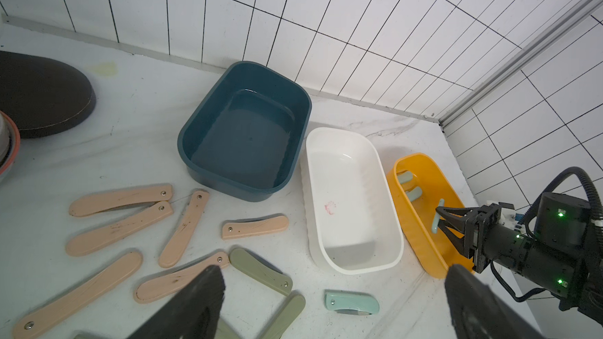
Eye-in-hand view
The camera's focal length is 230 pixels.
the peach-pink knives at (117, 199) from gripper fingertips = 329 millimetres
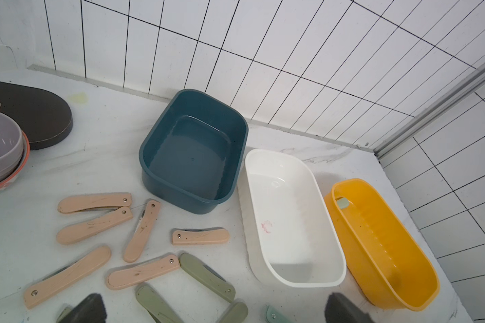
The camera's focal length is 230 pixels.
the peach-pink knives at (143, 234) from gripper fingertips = 267 millimetres
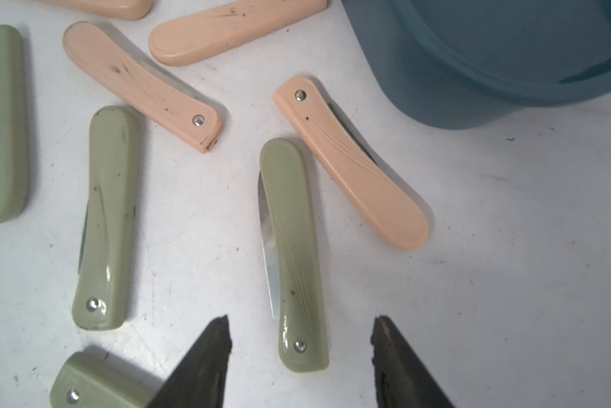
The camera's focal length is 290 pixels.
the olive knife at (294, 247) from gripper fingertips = 45 millimetres
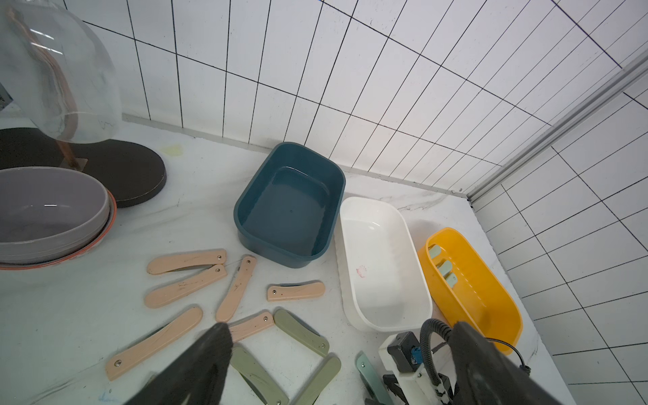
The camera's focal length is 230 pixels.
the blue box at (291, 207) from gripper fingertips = 390 millimetres
